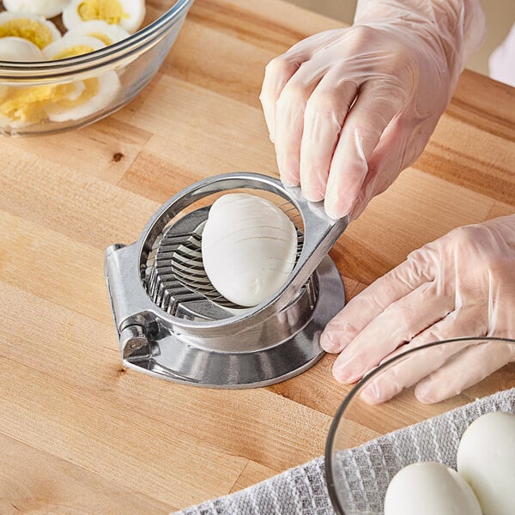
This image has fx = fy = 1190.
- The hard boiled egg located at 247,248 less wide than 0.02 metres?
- no
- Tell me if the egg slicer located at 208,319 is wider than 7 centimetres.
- yes
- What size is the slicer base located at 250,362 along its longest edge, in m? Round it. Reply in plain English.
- In the real world, the longest dimension of the slicer base located at 250,362 is about 0.11 metres.
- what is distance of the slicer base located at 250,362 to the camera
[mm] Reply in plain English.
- The depth of the slicer base located at 250,362 is 609 millimetres.
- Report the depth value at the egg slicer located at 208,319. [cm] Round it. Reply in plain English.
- Seen from the camera, the egg slicer located at 208,319 lies at a depth of 59 centimetres.
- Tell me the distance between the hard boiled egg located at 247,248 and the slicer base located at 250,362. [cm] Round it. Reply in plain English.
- The vector from the hard boiled egg located at 247,248 to the slicer base located at 250,362 has a length of 6 centimetres.
